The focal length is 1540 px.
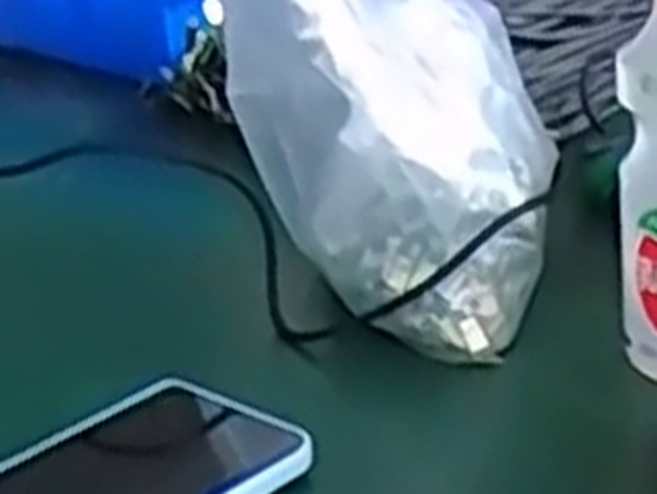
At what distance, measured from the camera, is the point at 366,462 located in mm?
616

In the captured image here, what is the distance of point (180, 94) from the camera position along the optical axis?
0.870m

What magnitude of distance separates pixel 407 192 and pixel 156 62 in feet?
1.103

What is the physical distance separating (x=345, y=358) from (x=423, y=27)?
130 millimetres

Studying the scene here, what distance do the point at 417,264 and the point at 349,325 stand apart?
44 millimetres

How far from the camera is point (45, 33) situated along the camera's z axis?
3.090 feet

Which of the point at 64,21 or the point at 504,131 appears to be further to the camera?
the point at 64,21

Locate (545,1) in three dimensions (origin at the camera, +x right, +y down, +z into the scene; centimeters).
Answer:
(11.9, -13.4, 84.7)

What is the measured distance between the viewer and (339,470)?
617 millimetres

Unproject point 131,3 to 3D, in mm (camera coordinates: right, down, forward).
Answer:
(-107, -134, 882)

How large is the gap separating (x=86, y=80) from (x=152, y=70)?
5.4 cm

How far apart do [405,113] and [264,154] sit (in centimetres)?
6.8

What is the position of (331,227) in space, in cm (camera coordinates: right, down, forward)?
(0.1, -0.7, 58.0)

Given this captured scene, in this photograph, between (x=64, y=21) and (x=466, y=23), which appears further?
(x=64, y=21)

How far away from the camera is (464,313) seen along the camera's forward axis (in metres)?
0.570

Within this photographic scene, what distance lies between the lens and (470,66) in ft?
1.937

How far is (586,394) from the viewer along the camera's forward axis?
1.911 ft

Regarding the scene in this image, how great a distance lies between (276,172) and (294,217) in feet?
0.060

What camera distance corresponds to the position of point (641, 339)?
53.2 centimetres

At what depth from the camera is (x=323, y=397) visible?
61.1cm
